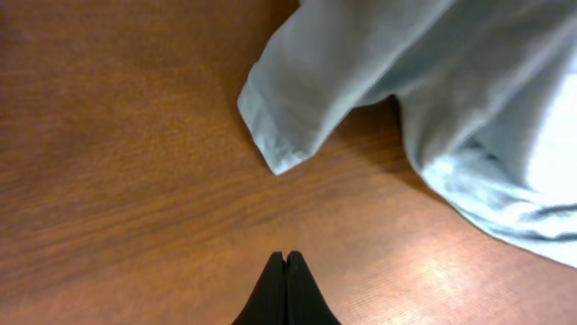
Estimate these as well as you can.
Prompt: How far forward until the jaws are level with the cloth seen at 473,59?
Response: 0.07 m in the pointing direction.

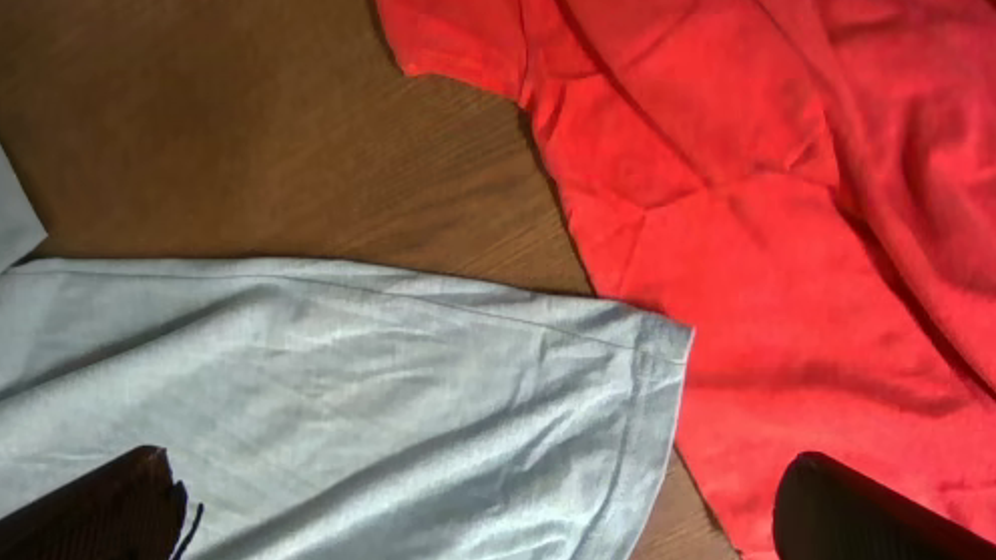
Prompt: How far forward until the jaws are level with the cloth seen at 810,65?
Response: 0.22 m in the pointing direction.

